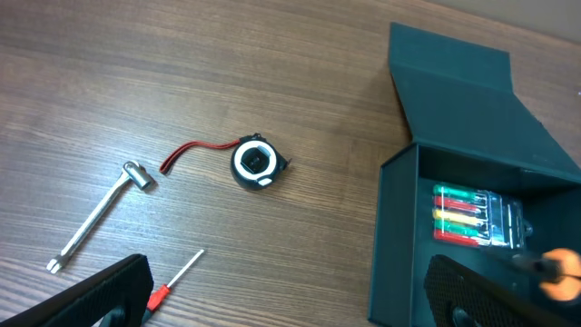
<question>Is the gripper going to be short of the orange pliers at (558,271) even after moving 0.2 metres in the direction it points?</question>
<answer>nope</answer>
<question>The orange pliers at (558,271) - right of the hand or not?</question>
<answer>yep</answer>
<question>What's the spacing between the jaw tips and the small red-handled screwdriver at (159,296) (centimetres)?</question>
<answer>Approximately 25 centimetres.</answer>
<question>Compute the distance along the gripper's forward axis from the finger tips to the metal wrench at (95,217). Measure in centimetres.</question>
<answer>Close to 18 centimetres.</answer>
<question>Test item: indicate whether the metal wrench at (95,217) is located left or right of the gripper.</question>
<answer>Left, as far as I can tell.</answer>
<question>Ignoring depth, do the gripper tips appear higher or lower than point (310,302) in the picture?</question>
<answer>In the picture, the gripper tips appear higher than point (310,302).</answer>
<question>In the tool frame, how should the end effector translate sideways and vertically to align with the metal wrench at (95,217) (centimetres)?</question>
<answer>The gripper should go 20 centimetres left and 11 centimetres down.</answer>
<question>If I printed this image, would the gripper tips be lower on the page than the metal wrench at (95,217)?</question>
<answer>Yep.</answer>
